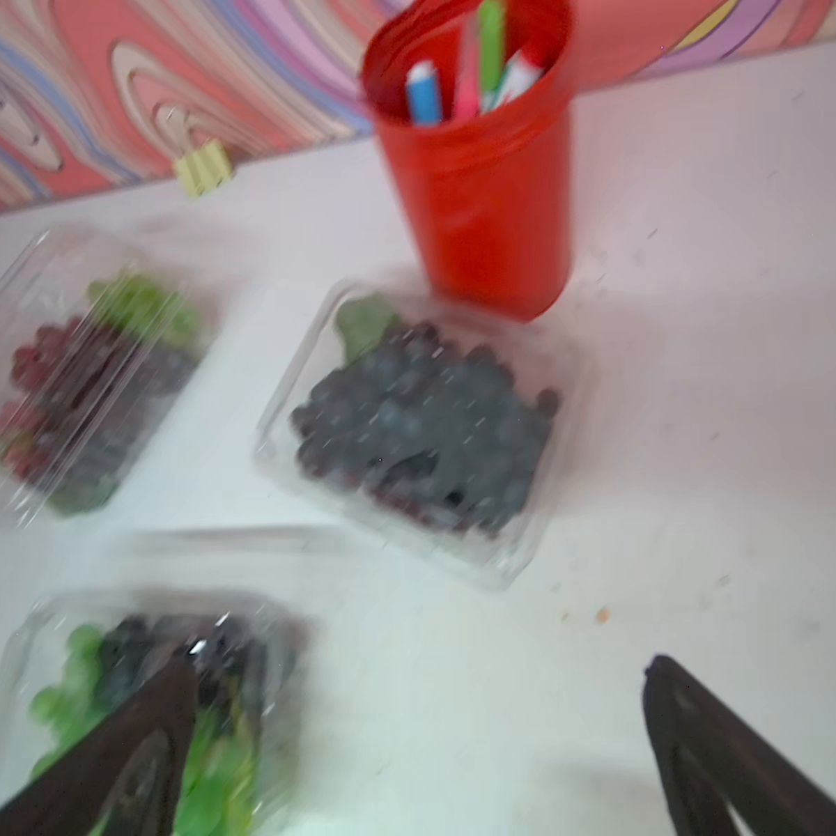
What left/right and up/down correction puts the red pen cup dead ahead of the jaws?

Right 1.0 in / up 3.4 in.

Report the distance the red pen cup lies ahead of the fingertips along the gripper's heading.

Approx. 7.7 in.

